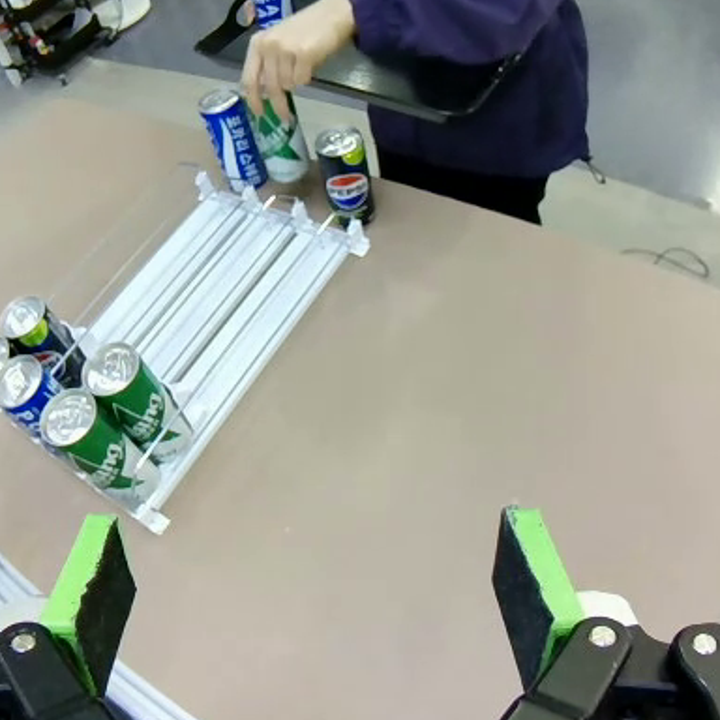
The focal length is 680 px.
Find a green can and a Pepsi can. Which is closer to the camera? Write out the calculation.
Green can: pixel (128, 389), depth ≈ 52.9 cm
Pepsi can: pixel (340, 145), depth ≈ 69.2 cm
Comparison: 52.9 < 69.2
Closer to the camera: green can
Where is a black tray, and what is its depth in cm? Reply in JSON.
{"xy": [432, 89], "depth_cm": 65.8}
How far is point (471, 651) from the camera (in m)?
0.485
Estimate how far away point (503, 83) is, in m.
0.813
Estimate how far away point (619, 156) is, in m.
1.984
